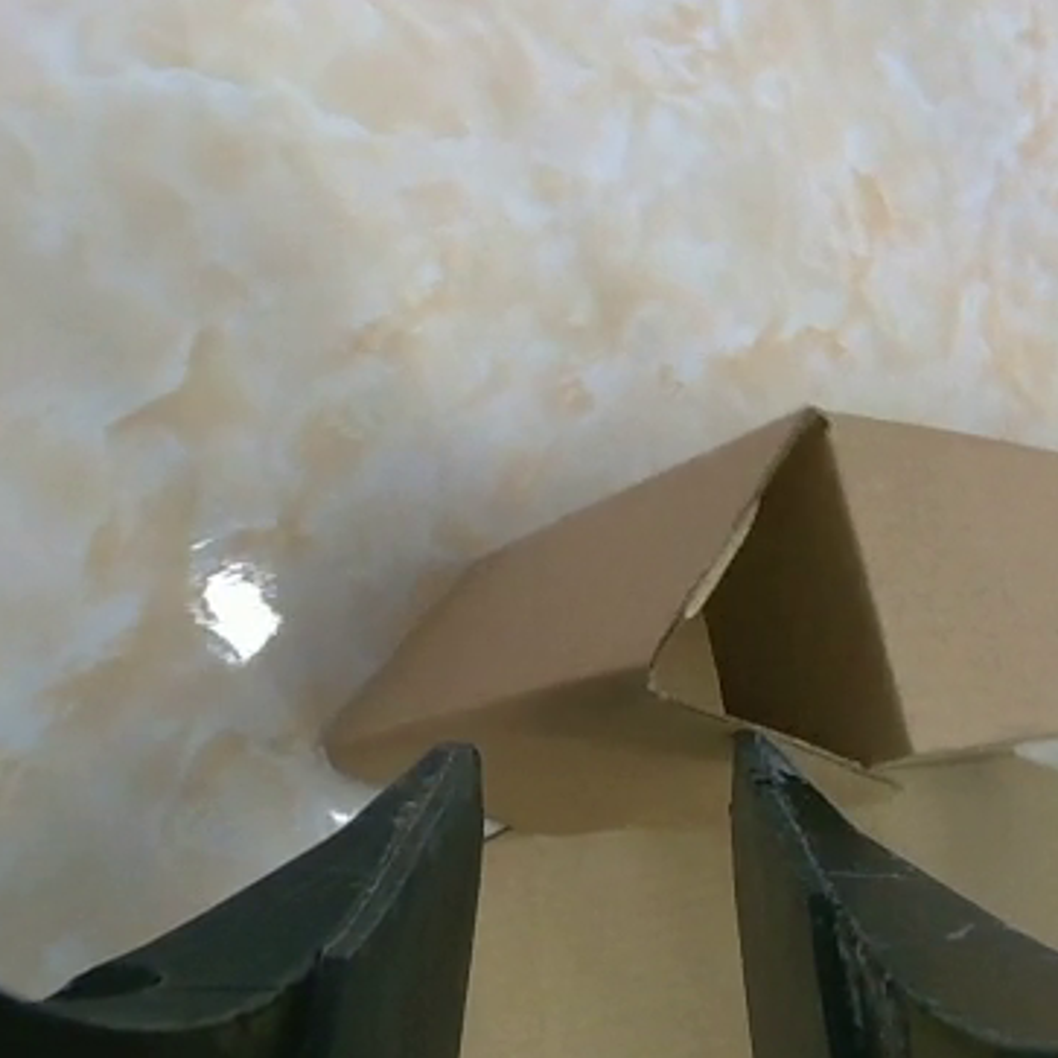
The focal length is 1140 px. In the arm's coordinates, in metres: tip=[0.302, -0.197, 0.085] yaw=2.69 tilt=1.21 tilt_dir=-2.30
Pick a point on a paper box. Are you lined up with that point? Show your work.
Paper box: at (1047, 578)
Going straight down, the gripper lands at: (369, 806)
Error right in the picture ≈ 0.071 m
Error up in the picture ≈ 0.033 m
Picture right, in the arm's axes = (cos(yaw), sin(yaw)) = (cos(2.69), sin(2.69)) = (-0.900, 0.436)
Picture up, in the arm's axes = (-sin(yaw), cos(yaw)) = (-0.436, -0.900)
Move = error right · picture right + error up · picture up = 0.071 · (-0.900, 0.436) + 0.033 · (-0.436, -0.900) = (-0.078, 0.001) m
New position = tip + move = (0.302, -0.197) + (-0.078, 0.001) = (0.224, -0.196) m
Length of the move = √((-0.078)² + 0.001²) = 0.078 m
Lined up (within 0.02 m)? 0.078 ≥ 0.02, so no
